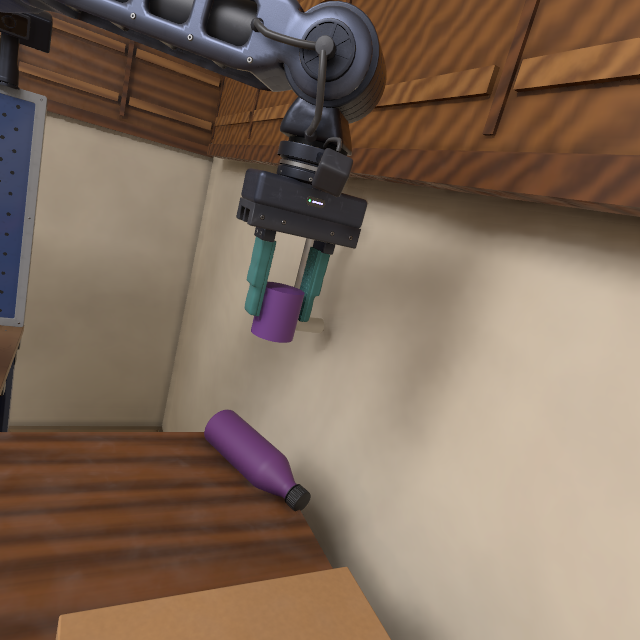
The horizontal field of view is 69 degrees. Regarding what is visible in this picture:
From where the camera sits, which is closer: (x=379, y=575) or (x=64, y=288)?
(x=379, y=575)

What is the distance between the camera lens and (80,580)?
48.3 centimetres

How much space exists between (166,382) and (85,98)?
1.258 meters

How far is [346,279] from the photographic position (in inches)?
35.56

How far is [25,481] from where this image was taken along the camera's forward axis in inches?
23.47

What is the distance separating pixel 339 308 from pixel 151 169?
138.1 cm

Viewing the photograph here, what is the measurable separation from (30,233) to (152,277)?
2.964ft

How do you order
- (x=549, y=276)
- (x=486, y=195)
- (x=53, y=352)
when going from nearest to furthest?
(x=549, y=276) → (x=486, y=195) → (x=53, y=352)

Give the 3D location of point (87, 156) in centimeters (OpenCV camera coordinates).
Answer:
(-91.0, -64.0, 180.4)

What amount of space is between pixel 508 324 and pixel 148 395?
79.38 inches

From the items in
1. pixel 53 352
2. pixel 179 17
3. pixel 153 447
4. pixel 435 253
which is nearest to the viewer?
pixel 179 17

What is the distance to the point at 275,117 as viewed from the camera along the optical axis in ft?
3.733

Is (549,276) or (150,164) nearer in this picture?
(549,276)

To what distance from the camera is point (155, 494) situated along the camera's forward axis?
635mm

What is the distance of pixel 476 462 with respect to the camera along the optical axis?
1.891 ft

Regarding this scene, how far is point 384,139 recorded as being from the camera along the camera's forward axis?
71.5cm

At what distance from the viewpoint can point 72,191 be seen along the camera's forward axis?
1822 mm

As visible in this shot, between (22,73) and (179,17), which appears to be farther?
(22,73)

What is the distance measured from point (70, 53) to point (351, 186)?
1.409 meters

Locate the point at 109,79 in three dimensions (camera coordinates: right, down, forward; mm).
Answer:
(-798, -912, 1748)

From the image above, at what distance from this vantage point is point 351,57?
364mm

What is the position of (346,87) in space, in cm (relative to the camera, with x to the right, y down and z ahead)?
(2.2, -18.9, 37.5)

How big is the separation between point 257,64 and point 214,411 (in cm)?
132.6
